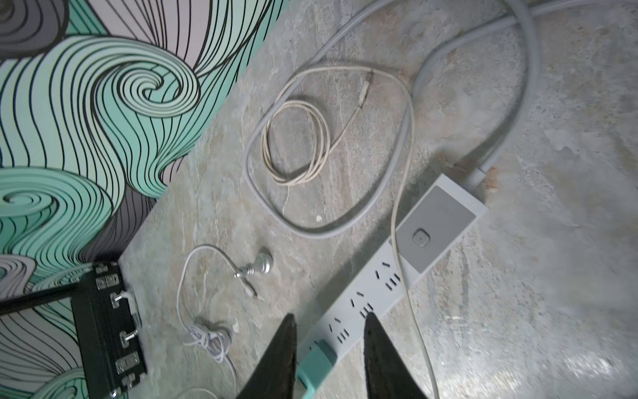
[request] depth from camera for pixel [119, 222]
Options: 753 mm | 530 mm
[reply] 530 mm
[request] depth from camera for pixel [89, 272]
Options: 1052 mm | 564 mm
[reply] 564 mm
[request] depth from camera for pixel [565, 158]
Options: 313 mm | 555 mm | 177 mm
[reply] 177 mm
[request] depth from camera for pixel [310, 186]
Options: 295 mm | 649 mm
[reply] 295 mm
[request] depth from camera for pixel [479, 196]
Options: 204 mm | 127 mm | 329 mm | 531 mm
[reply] 204 mm
